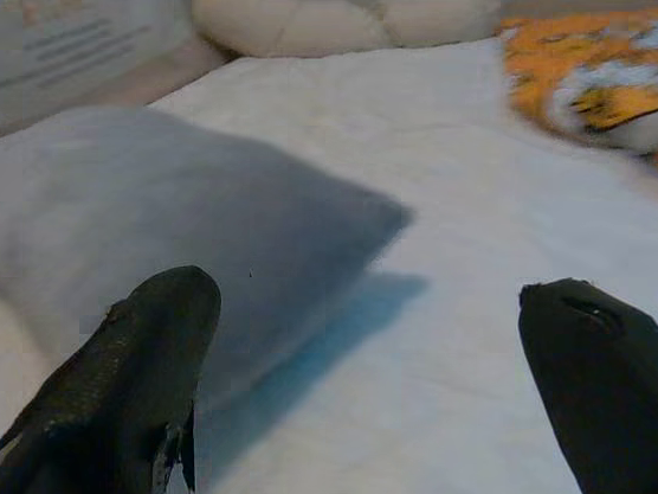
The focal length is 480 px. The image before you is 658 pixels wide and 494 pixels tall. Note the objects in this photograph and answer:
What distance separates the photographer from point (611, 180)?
0.520m

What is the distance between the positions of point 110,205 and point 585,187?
0.464 m

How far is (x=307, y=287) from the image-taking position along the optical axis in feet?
1.026

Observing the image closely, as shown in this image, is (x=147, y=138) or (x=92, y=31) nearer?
(x=147, y=138)

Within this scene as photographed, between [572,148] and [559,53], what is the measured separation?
1.340 ft

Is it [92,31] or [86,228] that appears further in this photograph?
[92,31]

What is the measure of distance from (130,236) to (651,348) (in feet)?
0.904

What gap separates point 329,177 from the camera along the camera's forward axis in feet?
1.172

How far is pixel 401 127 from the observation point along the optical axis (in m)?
0.734

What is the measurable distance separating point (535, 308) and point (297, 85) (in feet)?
3.126

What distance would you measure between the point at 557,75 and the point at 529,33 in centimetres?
28.3

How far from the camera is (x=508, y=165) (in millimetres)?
584

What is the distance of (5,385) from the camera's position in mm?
369

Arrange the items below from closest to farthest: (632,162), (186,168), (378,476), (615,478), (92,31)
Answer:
(615,478) → (378,476) → (186,168) → (632,162) → (92,31)

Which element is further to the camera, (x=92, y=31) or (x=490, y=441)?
(x=92, y=31)

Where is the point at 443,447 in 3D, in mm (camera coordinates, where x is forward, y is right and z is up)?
(292, 70, -123)

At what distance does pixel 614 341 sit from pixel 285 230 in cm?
25.2

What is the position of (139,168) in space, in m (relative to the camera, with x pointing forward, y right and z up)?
(0.332, -0.130, 0.053)

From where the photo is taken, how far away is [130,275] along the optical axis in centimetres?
27.4

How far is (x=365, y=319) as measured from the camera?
0.393 meters

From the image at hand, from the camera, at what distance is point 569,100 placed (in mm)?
618

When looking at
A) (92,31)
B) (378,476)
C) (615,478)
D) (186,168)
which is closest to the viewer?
(615,478)

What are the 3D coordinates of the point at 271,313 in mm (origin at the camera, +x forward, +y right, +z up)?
(297, -35, -41)
